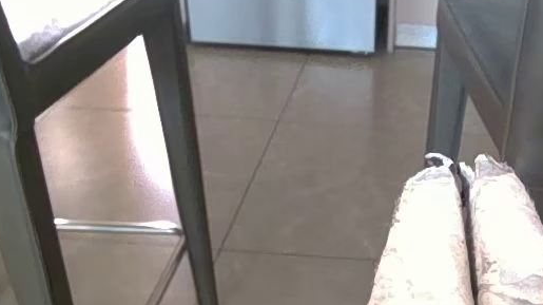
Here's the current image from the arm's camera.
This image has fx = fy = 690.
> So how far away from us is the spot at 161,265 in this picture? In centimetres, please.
130.1
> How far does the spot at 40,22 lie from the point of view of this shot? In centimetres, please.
69.7
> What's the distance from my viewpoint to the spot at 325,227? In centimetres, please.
138.7
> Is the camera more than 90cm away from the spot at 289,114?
yes
